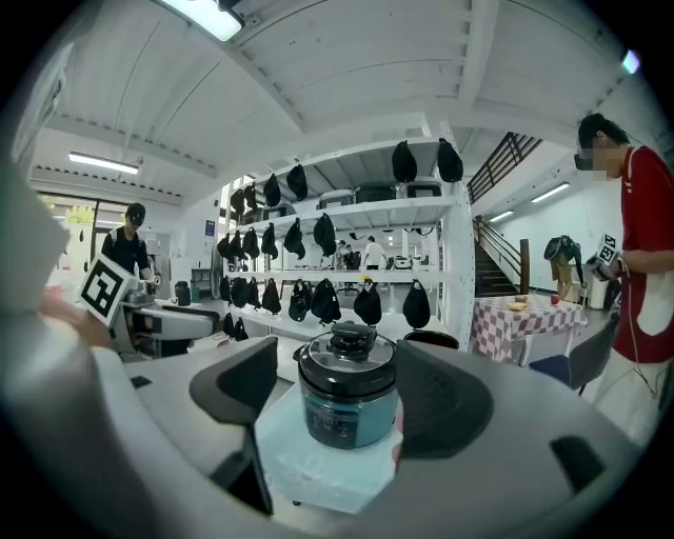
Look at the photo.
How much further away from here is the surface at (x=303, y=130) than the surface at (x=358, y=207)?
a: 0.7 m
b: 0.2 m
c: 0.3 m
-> a
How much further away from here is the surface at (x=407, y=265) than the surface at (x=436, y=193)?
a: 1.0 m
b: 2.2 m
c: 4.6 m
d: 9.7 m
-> c
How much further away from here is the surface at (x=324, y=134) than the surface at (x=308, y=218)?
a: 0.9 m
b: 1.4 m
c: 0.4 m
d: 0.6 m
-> d
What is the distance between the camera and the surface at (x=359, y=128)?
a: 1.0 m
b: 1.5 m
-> b
